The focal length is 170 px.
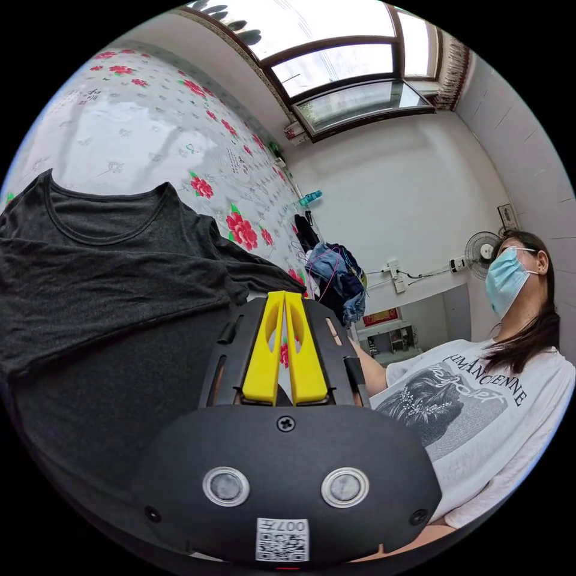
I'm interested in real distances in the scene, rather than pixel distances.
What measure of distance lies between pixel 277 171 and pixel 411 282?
1437 millimetres

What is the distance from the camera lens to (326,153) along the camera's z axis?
4.143 feet

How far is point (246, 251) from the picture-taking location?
43.2 cm

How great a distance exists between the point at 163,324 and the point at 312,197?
1.548 m

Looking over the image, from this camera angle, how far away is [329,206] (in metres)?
1.390

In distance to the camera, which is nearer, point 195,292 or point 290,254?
point 195,292

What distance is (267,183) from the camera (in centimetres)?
79.9

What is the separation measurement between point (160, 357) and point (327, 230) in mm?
1512

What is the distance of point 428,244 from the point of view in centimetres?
111.9

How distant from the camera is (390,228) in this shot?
1230 mm

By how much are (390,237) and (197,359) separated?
1529 mm

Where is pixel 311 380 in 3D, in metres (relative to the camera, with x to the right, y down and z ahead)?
(0.008, 0.038, 0.066)

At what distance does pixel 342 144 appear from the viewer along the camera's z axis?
1184mm

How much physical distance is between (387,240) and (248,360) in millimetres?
1528

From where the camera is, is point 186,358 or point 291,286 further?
point 291,286

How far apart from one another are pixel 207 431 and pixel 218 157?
0.662m

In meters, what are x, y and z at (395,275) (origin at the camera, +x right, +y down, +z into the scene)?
(0.887, -0.148, 1.291)

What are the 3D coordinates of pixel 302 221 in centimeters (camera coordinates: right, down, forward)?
(6.3, -45.7, 102.6)

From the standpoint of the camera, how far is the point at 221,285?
29.2cm

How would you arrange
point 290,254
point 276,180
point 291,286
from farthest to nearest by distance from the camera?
point 276,180 > point 290,254 > point 291,286

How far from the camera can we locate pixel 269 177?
868 millimetres

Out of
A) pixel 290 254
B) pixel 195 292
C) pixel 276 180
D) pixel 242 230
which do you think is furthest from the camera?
pixel 276 180

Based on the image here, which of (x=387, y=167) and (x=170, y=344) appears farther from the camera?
(x=387, y=167)
